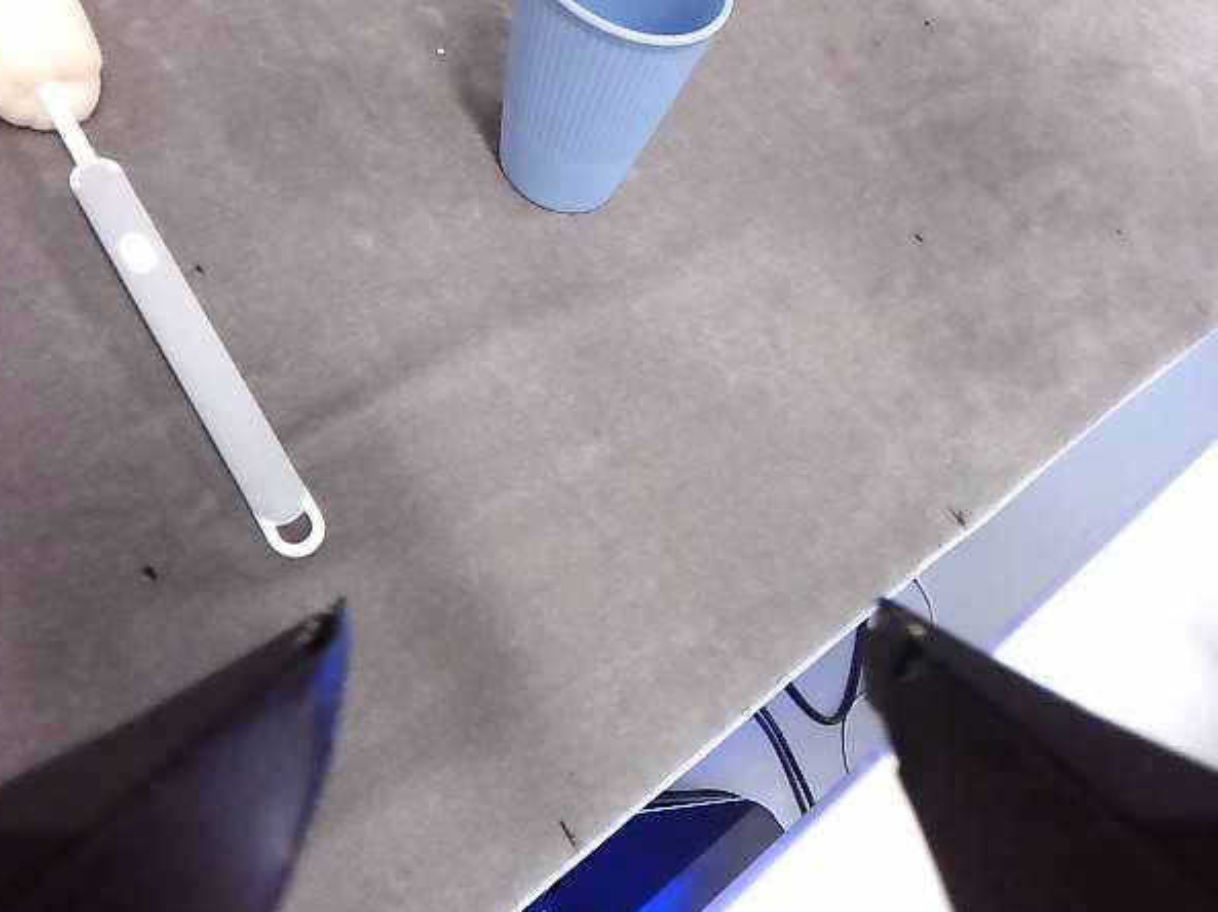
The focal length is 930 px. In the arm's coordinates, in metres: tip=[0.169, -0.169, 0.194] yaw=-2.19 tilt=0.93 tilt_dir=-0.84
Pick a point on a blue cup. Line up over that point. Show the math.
Blue cup: pixel (567, 120)
Going straight down, the gripper lands at: (440, 834)
Gap right in the image ≈ 0.018 m
Gap up in the image ≈ 0.246 m
Image right, in the arm's axes = (cos(yaw), sin(yaw)) = (cos(-2.19), sin(-2.19)) = (-0.580, -0.814)
Image up, in the arm's axes = (-sin(yaw), cos(yaw)) = (0.814, -0.580)
Move = gap right × image right + gap up × image up = 0.018 × (-0.580, -0.814) + 0.246 × (0.814, -0.580) = (0.190, -0.157) m
Target = tip + move = (0.169, -0.169) + (0.190, -0.157) = (0.359, -0.326) m
Distance to move = √(0.190² + (-0.157)²) = 0.246 m
Lined up before moving (within 0.02 m)? 0.246 ≥ 0.02, so no
